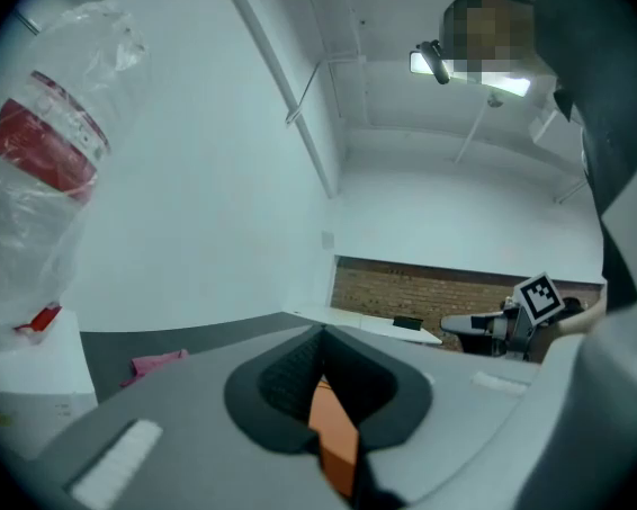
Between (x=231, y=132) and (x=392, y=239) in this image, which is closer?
(x=231, y=132)

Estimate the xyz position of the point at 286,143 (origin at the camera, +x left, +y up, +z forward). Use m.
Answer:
(0.205, 0.705, 0.941)

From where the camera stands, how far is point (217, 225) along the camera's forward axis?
2.022 ft

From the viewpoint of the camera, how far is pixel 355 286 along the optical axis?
2.02 m

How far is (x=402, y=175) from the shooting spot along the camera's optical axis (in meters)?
1.94

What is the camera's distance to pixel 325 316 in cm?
135.0

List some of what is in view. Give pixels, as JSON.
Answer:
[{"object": "pink packet", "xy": [155, 363]}, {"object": "orange packet", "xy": [333, 425]}]

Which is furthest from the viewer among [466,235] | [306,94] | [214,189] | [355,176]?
[355,176]

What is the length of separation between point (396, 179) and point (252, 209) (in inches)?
75.52

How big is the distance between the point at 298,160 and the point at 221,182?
718mm

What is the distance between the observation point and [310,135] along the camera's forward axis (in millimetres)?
1104

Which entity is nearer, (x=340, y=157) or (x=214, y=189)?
(x=214, y=189)

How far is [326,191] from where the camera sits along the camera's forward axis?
1840mm

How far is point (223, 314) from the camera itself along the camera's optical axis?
702 mm

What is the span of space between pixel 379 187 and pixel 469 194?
1.20 metres

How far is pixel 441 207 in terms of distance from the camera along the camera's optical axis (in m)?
1.74

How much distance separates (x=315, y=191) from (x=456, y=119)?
1983mm

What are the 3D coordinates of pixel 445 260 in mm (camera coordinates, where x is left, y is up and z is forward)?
(-1424, -77, 1649)
